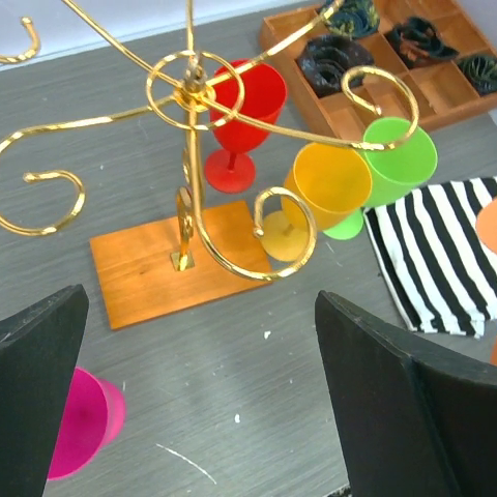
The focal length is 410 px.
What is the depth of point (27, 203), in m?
0.542
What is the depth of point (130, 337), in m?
0.496
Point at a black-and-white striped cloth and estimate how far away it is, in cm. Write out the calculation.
Location: (450, 285)
Opposite edges: (446, 183), (473, 335)
Span in the image = sqrt((473 - 446)**2 + (335 - 183)**2) = 154 px
Real span ~ 22.5 cm
Distance = focal length * real span / span in the image = 410 * 22.5 / 154 = 59.9 cm
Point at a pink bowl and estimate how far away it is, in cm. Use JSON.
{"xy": [94, 413], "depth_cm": 39.8}
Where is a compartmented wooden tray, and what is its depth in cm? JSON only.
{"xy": [448, 100], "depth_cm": 66.2}
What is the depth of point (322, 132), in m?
0.598
